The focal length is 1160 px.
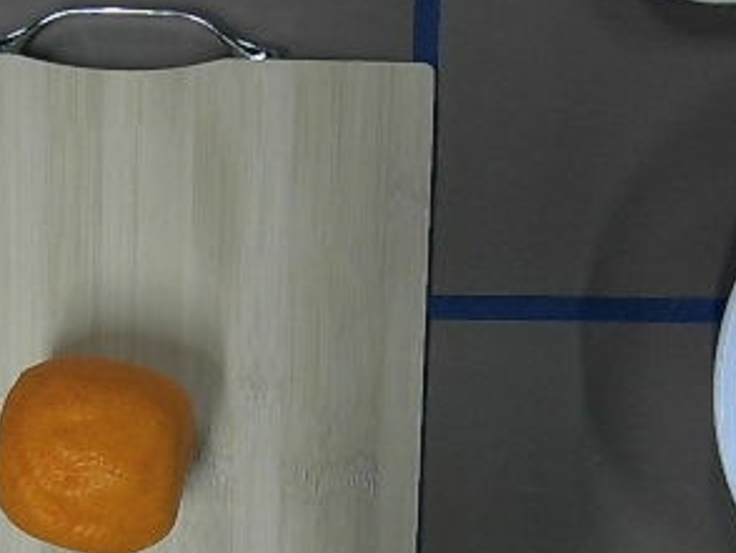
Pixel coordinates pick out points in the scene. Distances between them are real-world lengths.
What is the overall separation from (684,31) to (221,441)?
0.787 ft

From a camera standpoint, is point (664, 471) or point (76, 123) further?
point (664, 471)

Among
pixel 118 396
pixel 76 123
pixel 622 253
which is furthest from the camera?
pixel 622 253

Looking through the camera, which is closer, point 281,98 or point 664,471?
point 281,98

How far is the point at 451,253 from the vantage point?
1.531ft

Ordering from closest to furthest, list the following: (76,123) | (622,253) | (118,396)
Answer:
(118,396) < (76,123) < (622,253)

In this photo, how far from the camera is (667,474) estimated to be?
1.576ft

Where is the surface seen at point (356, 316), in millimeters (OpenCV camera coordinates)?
(-5, 16, 457)

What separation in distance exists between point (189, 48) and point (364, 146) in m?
0.078

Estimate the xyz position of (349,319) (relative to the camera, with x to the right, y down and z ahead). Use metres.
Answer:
(-0.008, 0.017, 0.457)

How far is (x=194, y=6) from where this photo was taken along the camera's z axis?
0.452 meters

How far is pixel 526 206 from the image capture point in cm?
46.8

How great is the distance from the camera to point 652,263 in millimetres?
474

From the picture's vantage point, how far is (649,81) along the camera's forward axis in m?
0.469

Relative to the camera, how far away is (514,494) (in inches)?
18.71

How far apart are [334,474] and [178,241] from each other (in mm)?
111

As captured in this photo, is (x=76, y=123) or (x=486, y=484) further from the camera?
(x=486, y=484)

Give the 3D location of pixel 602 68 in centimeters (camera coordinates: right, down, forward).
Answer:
(8.9, -8.0, 46.7)

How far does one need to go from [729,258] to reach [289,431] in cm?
18.6

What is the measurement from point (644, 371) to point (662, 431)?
0.084ft

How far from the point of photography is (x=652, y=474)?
1.575 feet

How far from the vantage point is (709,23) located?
469 millimetres

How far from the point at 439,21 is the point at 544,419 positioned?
0.533 feet
